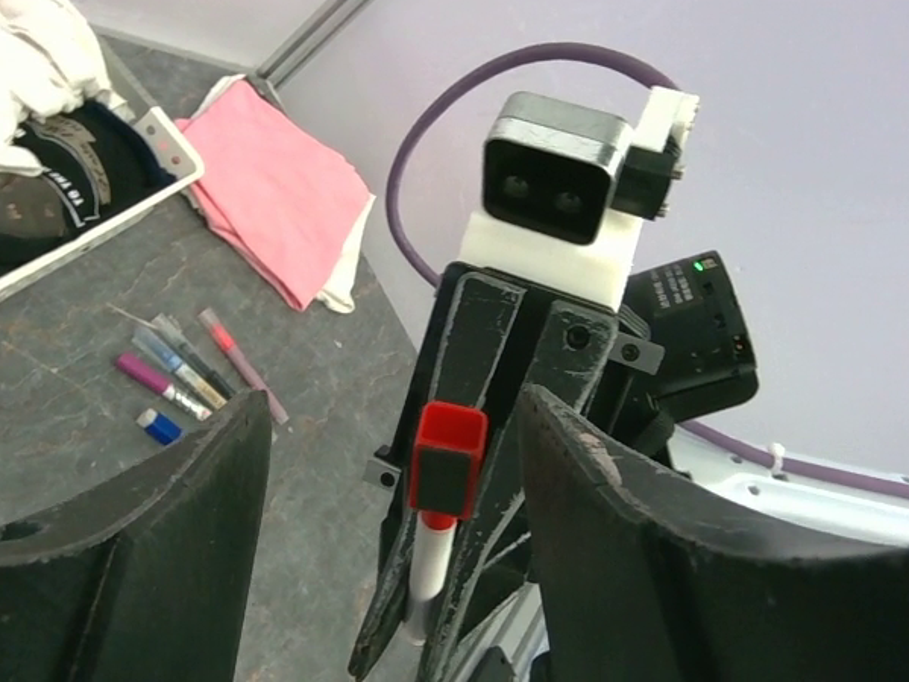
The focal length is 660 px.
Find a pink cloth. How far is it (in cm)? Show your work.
Location: (281, 192)
Edges: (197, 117), (339, 254)
Size in the image = sqrt((339 - 197)**2 + (254 - 117)**2) = 197 px
Physical size ~ 20.3 cm
Distance from the camera = focal length * physical size / size in the image = 660 * 20.3 / 197 = 68.0 cm
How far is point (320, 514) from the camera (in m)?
0.564
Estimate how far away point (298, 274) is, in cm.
67.2
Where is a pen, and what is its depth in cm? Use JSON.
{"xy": [210, 321], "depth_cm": 56.3}
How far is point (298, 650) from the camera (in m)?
0.478
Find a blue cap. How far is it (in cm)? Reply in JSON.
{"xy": [161, 423], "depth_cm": 46.8}
